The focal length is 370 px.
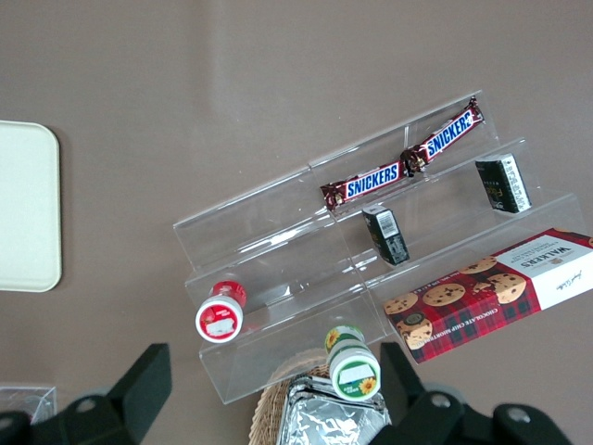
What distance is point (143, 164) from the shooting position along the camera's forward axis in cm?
55.8

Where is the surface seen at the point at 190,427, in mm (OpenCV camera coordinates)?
(-186, 346, 615)

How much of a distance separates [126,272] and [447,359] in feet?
1.78

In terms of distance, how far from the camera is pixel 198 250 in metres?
0.58

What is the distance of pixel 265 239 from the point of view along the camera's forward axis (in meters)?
0.58

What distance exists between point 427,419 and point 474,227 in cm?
55.4

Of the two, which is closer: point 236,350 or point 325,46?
point 236,350

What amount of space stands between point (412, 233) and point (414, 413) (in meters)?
0.52

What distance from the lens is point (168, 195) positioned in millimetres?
565

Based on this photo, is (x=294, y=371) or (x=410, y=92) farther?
(x=410, y=92)

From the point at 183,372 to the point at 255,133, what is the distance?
40.4cm

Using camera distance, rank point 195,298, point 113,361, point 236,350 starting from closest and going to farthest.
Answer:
point 236,350, point 195,298, point 113,361

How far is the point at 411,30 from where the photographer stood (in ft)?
1.82

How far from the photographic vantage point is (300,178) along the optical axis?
1.873 ft

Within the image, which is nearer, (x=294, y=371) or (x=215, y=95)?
(x=294, y=371)

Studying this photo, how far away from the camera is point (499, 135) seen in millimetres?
581

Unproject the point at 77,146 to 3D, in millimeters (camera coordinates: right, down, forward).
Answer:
(-335, -110, 552)

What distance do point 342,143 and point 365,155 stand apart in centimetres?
4.1

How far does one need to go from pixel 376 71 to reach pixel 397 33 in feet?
0.20

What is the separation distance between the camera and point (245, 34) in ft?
1.78

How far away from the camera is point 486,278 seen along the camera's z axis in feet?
1.29

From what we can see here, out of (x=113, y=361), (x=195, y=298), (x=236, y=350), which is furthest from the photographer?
(x=113, y=361)

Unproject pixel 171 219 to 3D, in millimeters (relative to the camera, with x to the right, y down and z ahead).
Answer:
(-202, -1, 570)
